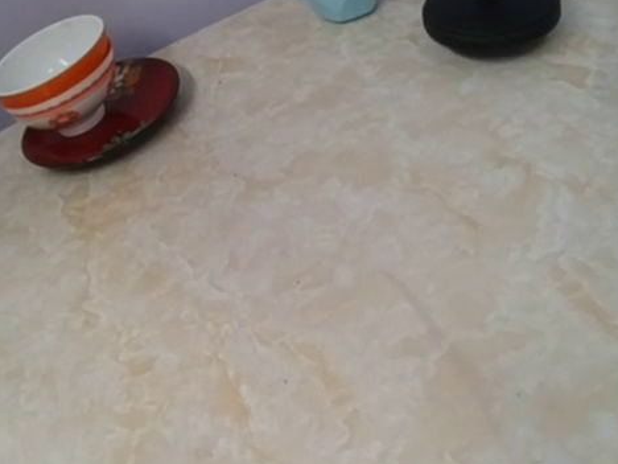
Prompt: Is the spot at pixel (46, 82) less than 400 mm from the camera? True or false?
Response: False.

Prompt: I'd like the distance from the camera to the spot at pixel (510, 40).
Response: 491 mm.

Prompt: Estimate the camera's range to the spot at pixel (511, 38).
Response: 491 mm.

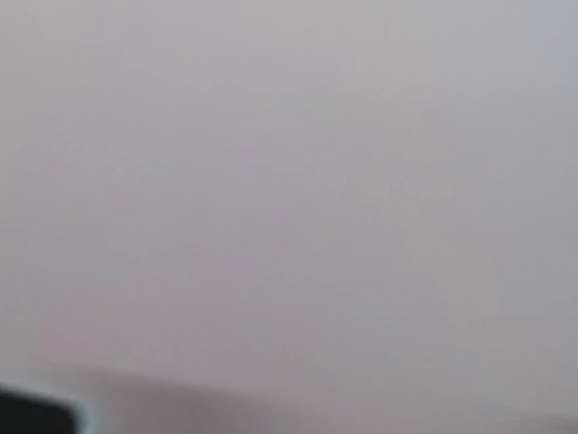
Prompt: Is the spot at pixel (465, 228) less than 300 mm from the camera? True or false?
Response: False.

Prompt: I'd like the distance from the camera to the spot at pixel (155, 197).
Response: 547 mm.

Prompt: Estimate the camera's range to the spot at pixel (572, 104).
Response: 445 mm.

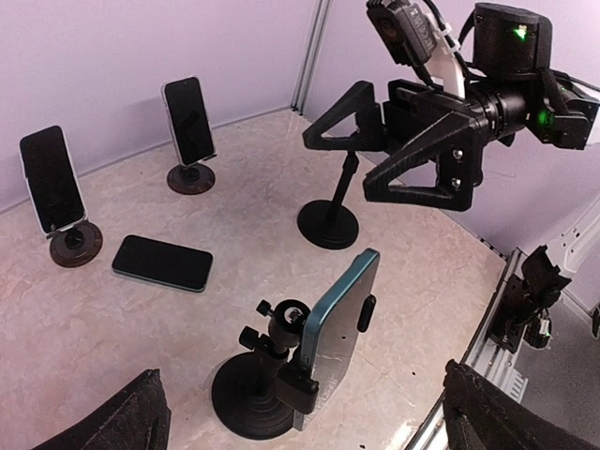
Prompt: Is the spot at pixel (112, 37) less than 860 mm from the camera? True or false?
Response: True.

Prompt: I'd like the distance from the camera to the spot at pixel (428, 352).
Response: 451 mm.

Prompt: Estimate the camera's range to the spot at pixel (290, 22).
Response: 733 mm.

